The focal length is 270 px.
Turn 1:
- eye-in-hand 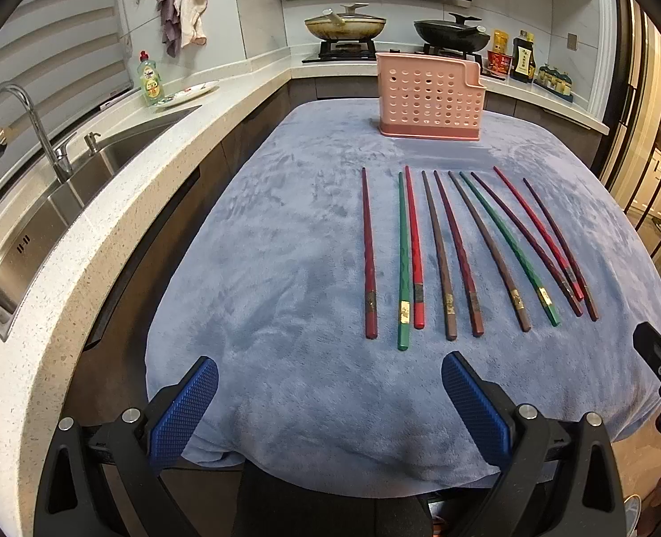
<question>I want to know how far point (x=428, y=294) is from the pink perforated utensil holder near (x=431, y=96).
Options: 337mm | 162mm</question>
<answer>337mm</answer>
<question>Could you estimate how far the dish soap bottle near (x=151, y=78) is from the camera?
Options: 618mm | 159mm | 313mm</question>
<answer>618mm</answer>
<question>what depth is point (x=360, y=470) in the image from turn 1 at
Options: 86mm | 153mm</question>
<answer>153mm</answer>
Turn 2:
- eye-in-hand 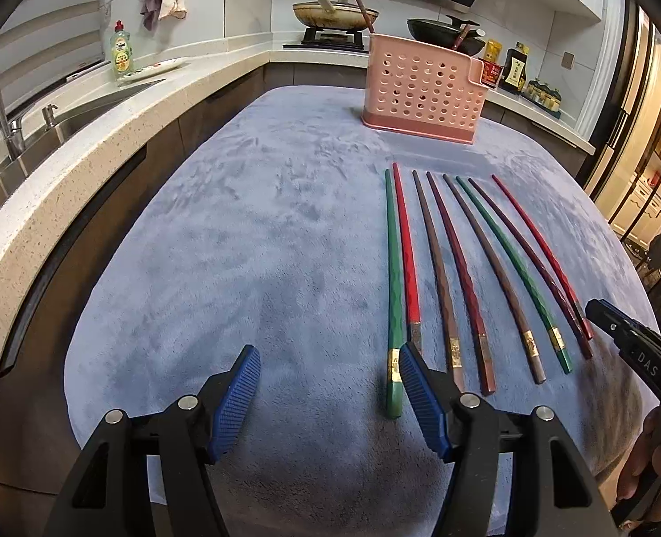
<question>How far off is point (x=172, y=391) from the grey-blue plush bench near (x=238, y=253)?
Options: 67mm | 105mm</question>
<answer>105mm</answer>
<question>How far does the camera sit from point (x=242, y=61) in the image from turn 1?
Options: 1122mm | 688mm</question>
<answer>688mm</answer>
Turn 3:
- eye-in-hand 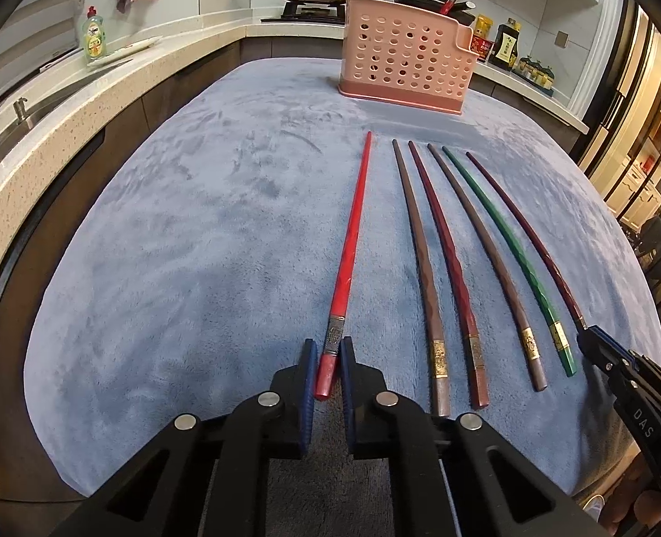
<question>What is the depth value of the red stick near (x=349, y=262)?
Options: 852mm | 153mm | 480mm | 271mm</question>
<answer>153mm</answer>
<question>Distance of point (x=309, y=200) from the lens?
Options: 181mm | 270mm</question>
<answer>181mm</answer>
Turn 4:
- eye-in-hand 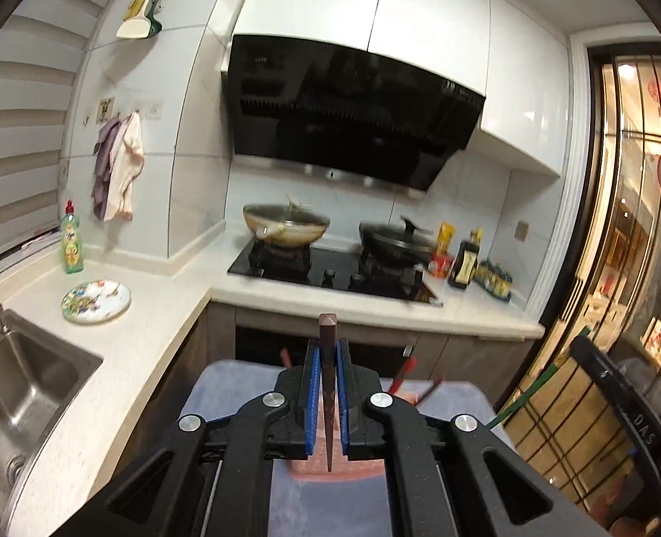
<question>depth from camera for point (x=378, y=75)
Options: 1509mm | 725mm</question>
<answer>725mm</answer>
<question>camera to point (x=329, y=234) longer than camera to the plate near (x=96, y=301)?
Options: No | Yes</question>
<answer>Yes</answer>
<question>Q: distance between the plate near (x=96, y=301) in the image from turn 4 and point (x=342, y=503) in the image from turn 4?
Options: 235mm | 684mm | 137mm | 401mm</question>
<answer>684mm</answer>
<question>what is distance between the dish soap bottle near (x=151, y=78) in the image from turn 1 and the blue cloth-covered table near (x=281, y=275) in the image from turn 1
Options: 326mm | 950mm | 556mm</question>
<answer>950mm</answer>
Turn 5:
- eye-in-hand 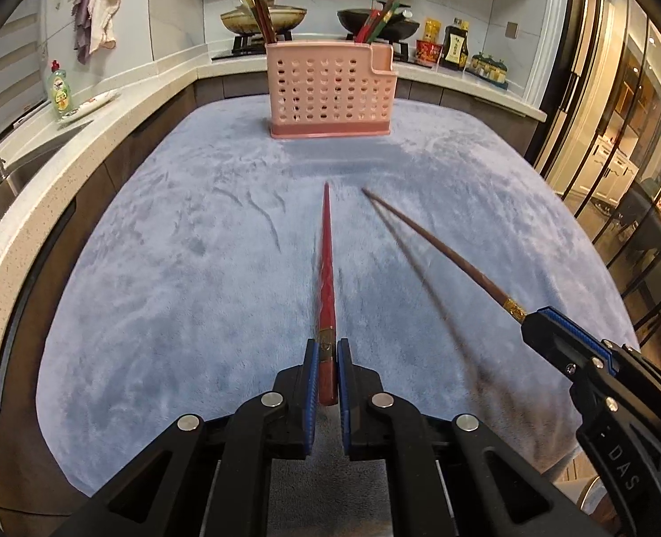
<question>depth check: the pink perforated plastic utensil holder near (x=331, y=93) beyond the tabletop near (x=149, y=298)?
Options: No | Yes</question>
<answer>Yes</answer>
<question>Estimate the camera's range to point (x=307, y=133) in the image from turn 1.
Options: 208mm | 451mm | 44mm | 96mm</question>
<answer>451mm</answer>
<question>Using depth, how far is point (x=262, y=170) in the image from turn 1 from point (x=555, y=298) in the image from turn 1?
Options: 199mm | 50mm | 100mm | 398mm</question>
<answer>398mm</answer>
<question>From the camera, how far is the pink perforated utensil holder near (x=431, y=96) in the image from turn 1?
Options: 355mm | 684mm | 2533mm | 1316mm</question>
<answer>355mm</answer>
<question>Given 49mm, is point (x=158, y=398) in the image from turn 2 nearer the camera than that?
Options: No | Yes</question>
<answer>No</answer>
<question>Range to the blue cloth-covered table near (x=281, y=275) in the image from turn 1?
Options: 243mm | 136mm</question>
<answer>243mm</answer>
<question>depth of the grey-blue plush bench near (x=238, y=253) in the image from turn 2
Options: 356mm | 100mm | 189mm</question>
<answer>189mm</answer>
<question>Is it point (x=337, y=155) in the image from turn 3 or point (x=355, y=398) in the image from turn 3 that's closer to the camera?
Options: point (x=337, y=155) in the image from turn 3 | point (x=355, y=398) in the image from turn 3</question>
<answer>point (x=355, y=398) in the image from turn 3</answer>
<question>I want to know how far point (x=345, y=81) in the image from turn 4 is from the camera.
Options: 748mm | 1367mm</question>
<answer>748mm</answer>
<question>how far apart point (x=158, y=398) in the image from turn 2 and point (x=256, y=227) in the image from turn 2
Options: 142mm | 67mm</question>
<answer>142mm</answer>
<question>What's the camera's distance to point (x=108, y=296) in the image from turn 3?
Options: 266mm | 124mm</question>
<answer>124mm</answer>
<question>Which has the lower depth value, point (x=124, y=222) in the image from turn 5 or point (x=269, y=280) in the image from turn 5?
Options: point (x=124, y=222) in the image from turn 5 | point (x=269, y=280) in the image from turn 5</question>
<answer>point (x=269, y=280) in the image from turn 5</answer>
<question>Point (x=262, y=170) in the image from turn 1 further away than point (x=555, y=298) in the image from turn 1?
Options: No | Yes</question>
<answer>Yes</answer>
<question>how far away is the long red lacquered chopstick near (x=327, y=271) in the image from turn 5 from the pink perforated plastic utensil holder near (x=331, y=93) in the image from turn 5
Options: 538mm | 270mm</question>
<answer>270mm</answer>
